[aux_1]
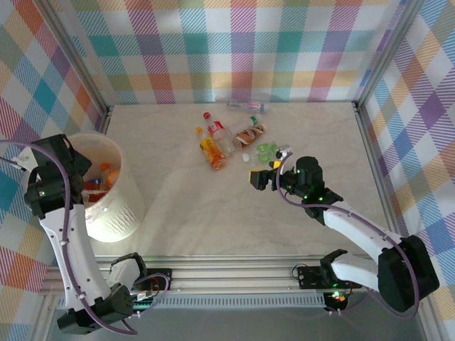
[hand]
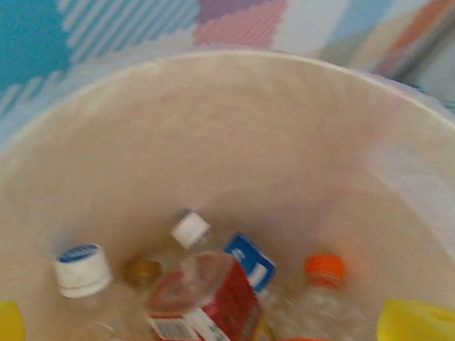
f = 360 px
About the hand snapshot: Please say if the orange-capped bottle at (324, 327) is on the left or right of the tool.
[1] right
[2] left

1

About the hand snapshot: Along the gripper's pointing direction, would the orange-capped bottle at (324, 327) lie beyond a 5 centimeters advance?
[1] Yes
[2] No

1

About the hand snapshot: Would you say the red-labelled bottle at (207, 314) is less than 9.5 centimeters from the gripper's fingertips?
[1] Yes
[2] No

2

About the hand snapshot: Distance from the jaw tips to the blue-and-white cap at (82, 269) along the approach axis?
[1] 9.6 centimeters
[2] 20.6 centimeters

1

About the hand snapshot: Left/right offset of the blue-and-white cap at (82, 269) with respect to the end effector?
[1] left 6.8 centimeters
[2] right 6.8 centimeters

1

